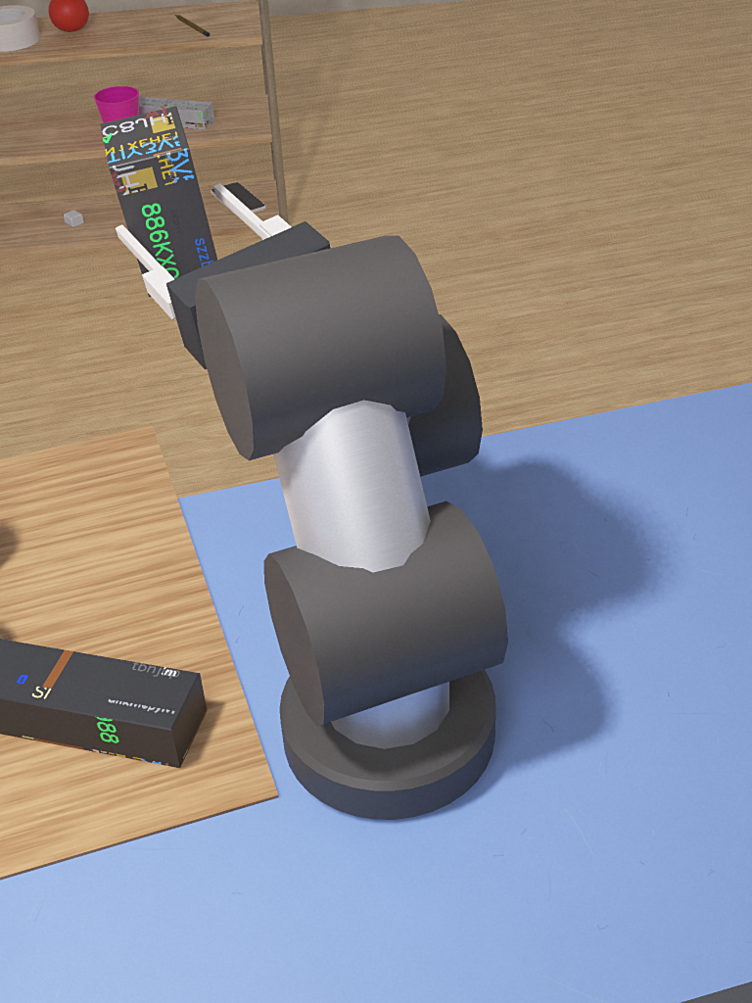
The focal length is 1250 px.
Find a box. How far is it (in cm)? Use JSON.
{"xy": [160, 190], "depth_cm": 96.3}
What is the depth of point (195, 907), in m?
0.698
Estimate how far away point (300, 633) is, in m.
0.676
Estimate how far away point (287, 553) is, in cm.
69.2
